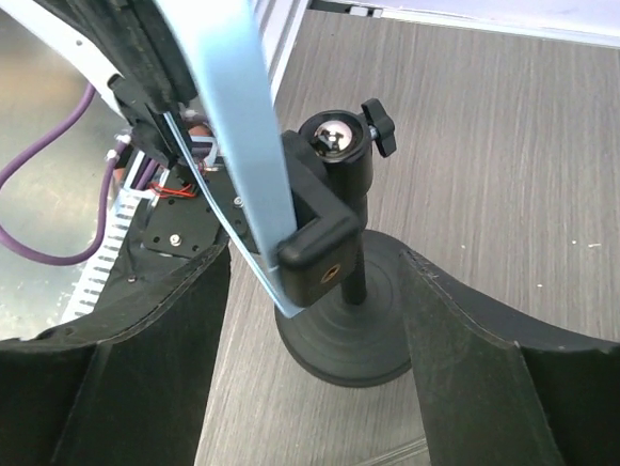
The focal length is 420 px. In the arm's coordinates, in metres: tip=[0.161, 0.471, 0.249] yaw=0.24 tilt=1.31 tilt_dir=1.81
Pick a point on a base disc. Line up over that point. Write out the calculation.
Base disc: at (350, 345)
Going straight down, the gripper lands at: (311, 259)
Gap right in the image ≈ 0.023 m
Gap up in the image ≈ -0.007 m
Image right, in the arm's axes = (cos(yaw), sin(yaw)) = (cos(0.24), sin(0.24)) = (0.971, 0.238)
Image up, in the arm's axes = (-sin(yaw), cos(yaw)) = (-0.238, 0.971)
Move = gap right × image right + gap up × image up = 0.023 × (0.971, 0.238) + (-0.007) × (-0.238, 0.971) = (0.024, -0.001) m
New position = tip + move = (0.161, 0.471) + (0.024, -0.001) = (0.185, 0.470) m
Length of the move = √(0.024² + (-0.001)²) = 0.024 m
Lined up to begin with (within 0.02 m)? 0.024 ≥ 0.02, so no
